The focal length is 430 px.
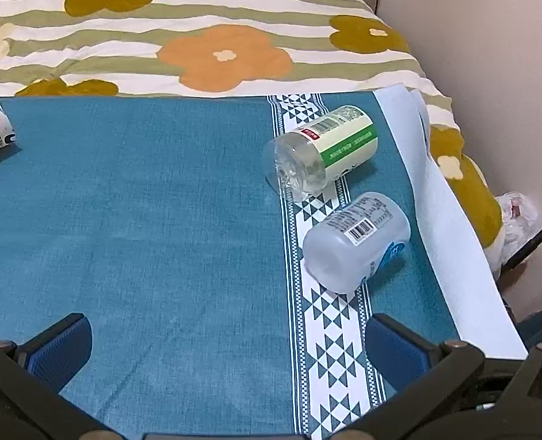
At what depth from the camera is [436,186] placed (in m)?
0.363

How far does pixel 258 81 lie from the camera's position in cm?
82.5

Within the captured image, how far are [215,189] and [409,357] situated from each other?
314 millimetres

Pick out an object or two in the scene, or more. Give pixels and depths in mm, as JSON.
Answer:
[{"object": "teal cloth", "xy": [132, 220], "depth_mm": 367}]

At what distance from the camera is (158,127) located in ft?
1.468

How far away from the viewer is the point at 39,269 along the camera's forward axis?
12.63 inches

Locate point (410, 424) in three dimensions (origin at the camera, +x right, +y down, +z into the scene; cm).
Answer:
(2.4, 3.3, 6.2)

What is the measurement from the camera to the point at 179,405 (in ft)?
0.893

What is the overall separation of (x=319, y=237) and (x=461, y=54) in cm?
89.5

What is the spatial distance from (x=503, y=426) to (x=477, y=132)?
1040 mm

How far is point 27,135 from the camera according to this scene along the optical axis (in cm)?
41.7

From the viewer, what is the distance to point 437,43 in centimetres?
105.8

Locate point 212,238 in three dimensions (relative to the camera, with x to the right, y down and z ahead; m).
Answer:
(-0.050, 0.016, 0.365)

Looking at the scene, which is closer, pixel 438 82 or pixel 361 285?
pixel 361 285

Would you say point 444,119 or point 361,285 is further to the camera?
point 444,119

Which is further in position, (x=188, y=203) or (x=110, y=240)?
(x=188, y=203)

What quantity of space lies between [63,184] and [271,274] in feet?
0.718

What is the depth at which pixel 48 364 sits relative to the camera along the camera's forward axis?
9.3 cm
